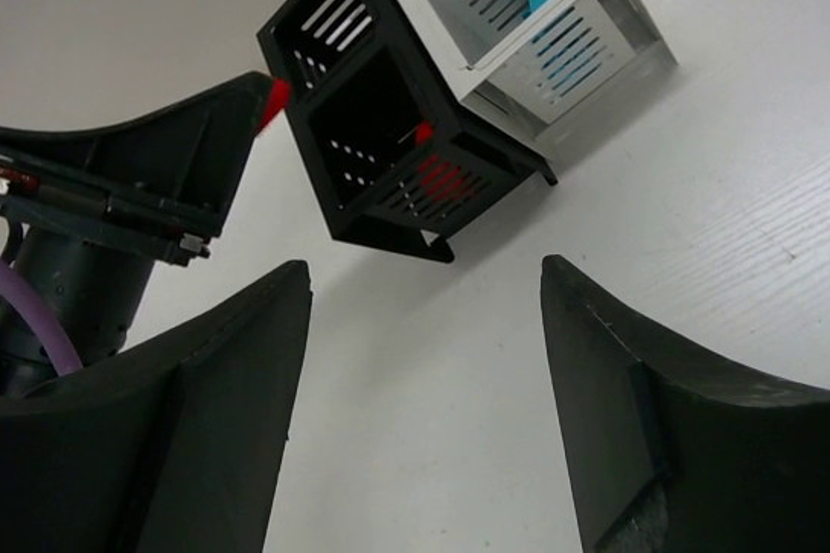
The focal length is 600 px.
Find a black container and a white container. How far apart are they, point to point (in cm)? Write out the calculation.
Black container: at (404, 165), depth ≈ 34.0 cm
White container: at (520, 66), depth ≈ 33.6 cm
Gap in the image plane ≈ 8.5 cm
Depth gap = 34.0 - 33.6 = 0.4 cm
Distance = √(gap in the image plane² + depth gap²) = √(8.5² + 0.4²) = 8.5 cm
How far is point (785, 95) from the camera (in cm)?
35.8
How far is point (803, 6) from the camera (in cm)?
36.3
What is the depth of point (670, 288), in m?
0.371
